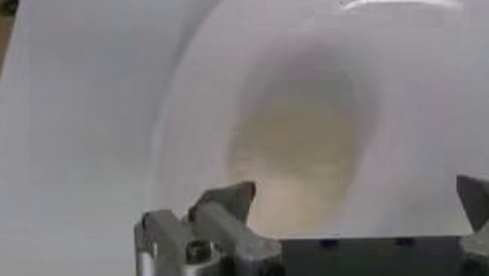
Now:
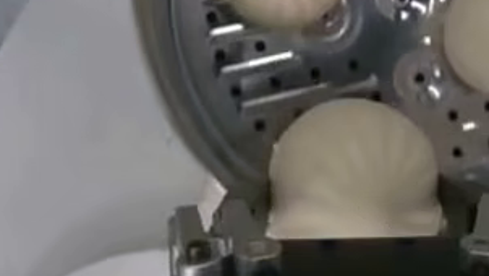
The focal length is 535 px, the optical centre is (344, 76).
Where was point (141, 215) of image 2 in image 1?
out of view
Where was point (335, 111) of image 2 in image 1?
out of view
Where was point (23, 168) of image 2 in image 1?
out of view
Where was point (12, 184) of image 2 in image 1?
out of view
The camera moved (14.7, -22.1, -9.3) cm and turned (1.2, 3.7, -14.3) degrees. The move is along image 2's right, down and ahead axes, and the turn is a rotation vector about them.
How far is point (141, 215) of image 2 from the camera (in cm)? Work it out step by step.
In image 1: out of view, so can't triangulate
Depth by eye ≈ 45.5 cm
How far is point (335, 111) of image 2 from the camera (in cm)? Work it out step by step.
In image 1: out of view, so can't triangulate
Depth by eye ≈ 24.5 cm
